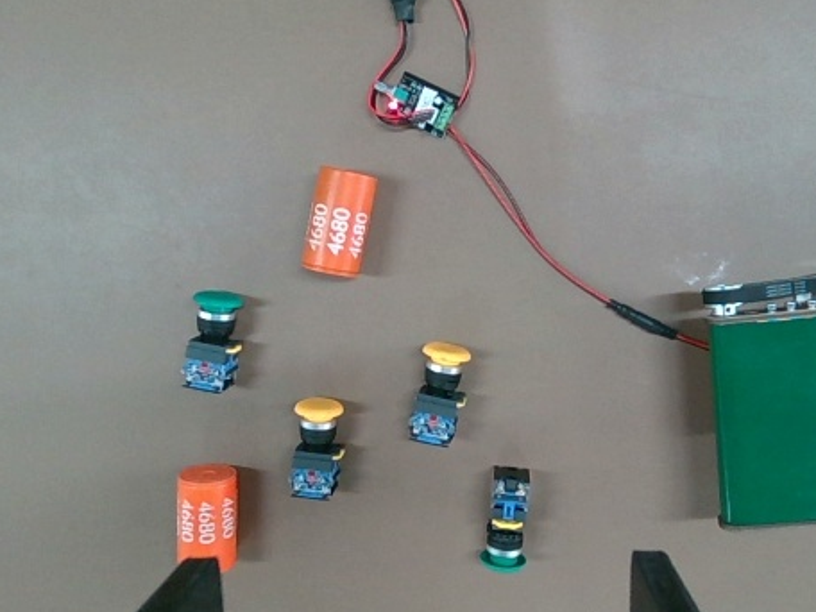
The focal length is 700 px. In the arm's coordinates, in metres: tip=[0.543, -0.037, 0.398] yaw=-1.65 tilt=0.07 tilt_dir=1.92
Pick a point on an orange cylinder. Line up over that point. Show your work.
Orange cylinder: at (344, 194)
Where the gripper would land: (494, 325)
Error right in the image ~ -0.110 m
Error up in the image ~ 0.107 m
Image right, in the arm's axes = (cos(yaw), sin(yaw)) = (cos(-1.65), sin(-1.65)) = (-0.079, -0.997)
Image up, in the arm's axes = (-sin(yaw), cos(yaw)) = (0.997, -0.079)
Move = error right * image right + error up * image up = -0.110 * (-0.079, -0.997) + 0.107 * (0.997, -0.079) = (0.115, 0.101) m
Target = tip + move = (0.543, -0.037) + (0.115, 0.101) = (0.658, 0.064) m
Distance to move = sqrt(0.115**2 + 0.101**2) = 0.153 m
Already lined up (within 0.02 m)? 0.153 >= 0.02, so no
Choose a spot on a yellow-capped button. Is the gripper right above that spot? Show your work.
Yellow-capped button: at (315, 408)
Where the gripper would land: (494, 325)
Error right in the image ~ -0.143 m
Error up in the image ~ -0.061 m
Image right, in the arm's axes = (cos(yaw), sin(yaw)) = (cos(-1.65), sin(-1.65)) = (-0.079, -0.997)
Image up, in the arm's axes = (-sin(yaw), cos(yaw)) = (0.997, -0.079)
Move = error right * image right + error up * image up = -0.143 * (-0.079, -0.997) + (-0.061) * (0.997, -0.079) = (-0.050, 0.147) m
Target = tip + move = (0.543, -0.037) + (-0.050, 0.147) = (0.493, 0.110) m
Distance to move = sqrt((-0.050)**2 + 0.147**2) = 0.155 m
Lined up (within 0.02 m)? 0.155 >= 0.02, so no
